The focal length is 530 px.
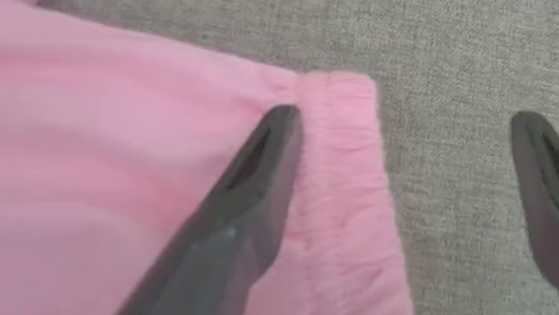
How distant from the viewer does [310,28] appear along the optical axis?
144 millimetres

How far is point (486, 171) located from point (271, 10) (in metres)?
0.074

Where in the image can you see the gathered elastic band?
(353, 247)

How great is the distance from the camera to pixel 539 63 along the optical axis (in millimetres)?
139

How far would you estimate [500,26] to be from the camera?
0.140 metres

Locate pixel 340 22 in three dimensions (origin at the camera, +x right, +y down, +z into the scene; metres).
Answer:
(0.017, -0.037, 0.144)

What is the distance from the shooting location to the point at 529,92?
5.47 inches

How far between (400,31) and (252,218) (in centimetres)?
8.1

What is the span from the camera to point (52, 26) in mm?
125

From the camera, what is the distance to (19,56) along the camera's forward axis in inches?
4.85

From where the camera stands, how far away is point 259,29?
0.146 m

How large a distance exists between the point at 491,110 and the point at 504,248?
0.037 m

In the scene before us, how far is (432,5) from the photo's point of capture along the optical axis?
14.1 centimetres

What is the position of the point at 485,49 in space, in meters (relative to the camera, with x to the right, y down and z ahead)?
(0.057, -0.029, 0.140)

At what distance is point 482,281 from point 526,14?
7.5 centimetres
